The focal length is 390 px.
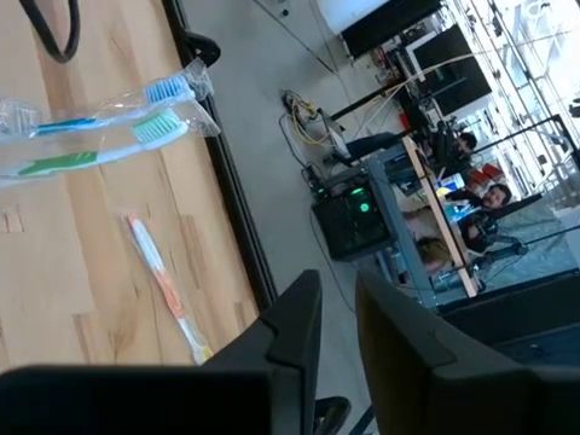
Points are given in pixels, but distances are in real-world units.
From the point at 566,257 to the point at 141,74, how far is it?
3.77 m

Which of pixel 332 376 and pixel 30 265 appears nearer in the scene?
pixel 30 265

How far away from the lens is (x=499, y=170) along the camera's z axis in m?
3.31

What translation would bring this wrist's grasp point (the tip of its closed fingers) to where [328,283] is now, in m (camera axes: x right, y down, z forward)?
(0.246, 0.427, 2.544)

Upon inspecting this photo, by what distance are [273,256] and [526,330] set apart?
2529 mm

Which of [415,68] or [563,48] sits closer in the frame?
[415,68]

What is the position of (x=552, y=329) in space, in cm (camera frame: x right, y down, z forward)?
(224.0, 95.2, 325.1)

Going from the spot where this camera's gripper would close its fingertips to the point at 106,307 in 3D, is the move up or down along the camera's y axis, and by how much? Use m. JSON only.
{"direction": "down", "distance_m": 0.059}

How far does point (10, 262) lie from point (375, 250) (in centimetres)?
257.9

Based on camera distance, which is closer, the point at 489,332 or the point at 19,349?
the point at 19,349

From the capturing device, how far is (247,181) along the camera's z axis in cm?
232.2

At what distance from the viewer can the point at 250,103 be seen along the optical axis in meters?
2.79

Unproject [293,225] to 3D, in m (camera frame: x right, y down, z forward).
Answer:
(0.022, 0.052, 2.590)

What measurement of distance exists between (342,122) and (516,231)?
180.9 cm

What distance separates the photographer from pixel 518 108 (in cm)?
375.9

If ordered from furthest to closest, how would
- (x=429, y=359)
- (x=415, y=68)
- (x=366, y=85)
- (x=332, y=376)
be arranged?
(x=366, y=85) > (x=415, y=68) > (x=332, y=376) > (x=429, y=359)

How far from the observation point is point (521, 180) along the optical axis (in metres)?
3.47

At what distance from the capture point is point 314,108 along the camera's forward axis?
3593mm

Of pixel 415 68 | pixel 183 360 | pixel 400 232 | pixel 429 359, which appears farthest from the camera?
pixel 415 68

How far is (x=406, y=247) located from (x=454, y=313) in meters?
1.37

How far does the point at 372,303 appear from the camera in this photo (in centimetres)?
8.5

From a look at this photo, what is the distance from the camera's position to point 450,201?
278.9cm

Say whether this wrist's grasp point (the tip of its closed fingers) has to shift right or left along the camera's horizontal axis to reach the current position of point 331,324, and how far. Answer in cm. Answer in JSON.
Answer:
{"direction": "right", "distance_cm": 25.1}

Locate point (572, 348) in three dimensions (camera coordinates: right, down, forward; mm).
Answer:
(2370, 1101, 3196)

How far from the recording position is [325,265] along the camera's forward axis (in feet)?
9.06

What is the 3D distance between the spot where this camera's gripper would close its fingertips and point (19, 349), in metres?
0.27

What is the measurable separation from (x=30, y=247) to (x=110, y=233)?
75 mm
